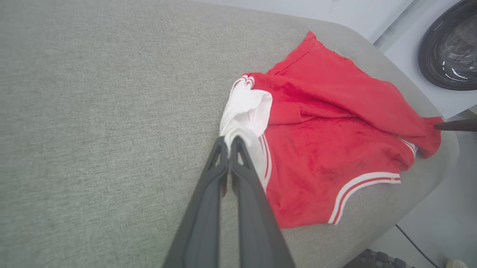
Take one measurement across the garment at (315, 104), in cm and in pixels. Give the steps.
Actual size ≈ 22.4 cm
Edges: (285, 58), (369, 185)
Size in pixels = sqrt((369 - 285)^2 + (185 - 58)^2) = 152 px
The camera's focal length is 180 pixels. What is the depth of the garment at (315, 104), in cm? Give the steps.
Depth = focal length * actual size / size in pixels = 180 * 22.4 / 152 = 26.5 cm
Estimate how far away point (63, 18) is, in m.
0.238
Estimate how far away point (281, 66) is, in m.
0.295
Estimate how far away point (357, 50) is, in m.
0.455
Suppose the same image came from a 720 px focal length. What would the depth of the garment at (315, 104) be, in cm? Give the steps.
Depth = focal length * actual size / size in pixels = 720 * 22.4 / 152 = 106.1 cm
